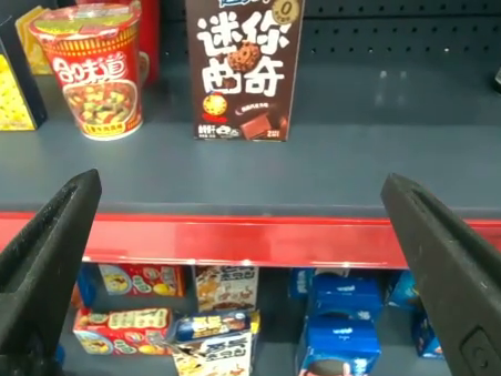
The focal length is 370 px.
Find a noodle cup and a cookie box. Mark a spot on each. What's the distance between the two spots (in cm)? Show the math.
Noodle cup: at (98, 68), depth ≈ 31.3 cm
Cookie box: at (242, 68), depth ≈ 30.6 cm
Difference across the image ≈ 12.3 cm
Depth difference = 31.3 - 30.6 = 0.7 cm
Distance = √(difference across the image² + depth difference²) = √(12.3² + 0.7²) = 12.3 cm
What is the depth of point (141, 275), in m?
0.659
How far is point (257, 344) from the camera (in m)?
0.629
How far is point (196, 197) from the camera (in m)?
0.297
